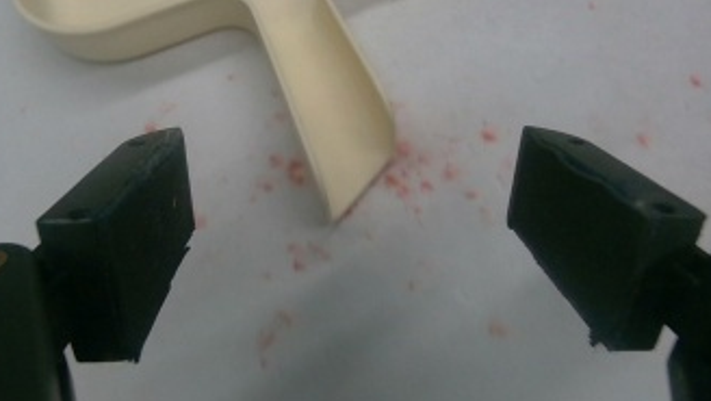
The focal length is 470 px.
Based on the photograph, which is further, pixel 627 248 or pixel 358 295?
pixel 358 295

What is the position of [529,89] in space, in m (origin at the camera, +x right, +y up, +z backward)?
(0.056, 0.036, -0.155)

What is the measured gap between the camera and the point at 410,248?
0.446 ft

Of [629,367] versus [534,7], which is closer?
[629,367]

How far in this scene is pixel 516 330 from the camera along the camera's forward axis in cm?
12.6

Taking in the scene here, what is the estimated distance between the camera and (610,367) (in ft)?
0.403

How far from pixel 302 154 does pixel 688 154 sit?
116 millimetres

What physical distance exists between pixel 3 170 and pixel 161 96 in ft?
0.190

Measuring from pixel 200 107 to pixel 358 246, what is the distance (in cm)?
7.3

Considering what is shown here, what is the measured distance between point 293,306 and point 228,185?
44mm

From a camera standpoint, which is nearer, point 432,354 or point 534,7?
point 432,354

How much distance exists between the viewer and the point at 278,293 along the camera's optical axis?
0.132 metres

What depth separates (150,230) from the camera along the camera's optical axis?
8.5cm

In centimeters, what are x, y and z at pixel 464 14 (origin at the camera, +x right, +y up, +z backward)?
(3.9, 6.6, -16.8)

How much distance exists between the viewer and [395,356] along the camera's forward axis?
124 mm

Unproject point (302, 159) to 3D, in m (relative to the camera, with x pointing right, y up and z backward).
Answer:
(-0.017, 0.013, -0.148)

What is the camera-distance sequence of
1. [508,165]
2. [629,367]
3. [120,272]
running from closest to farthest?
[120,272] < [629,367] < [508,165]

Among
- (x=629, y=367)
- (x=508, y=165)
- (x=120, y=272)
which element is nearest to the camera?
(x=120, y=272)

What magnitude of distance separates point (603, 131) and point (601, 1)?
54 millimetres

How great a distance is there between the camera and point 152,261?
3.35 inches

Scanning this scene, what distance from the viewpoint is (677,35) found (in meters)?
0.161

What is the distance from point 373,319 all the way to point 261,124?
2.84 inches

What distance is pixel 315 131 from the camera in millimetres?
152
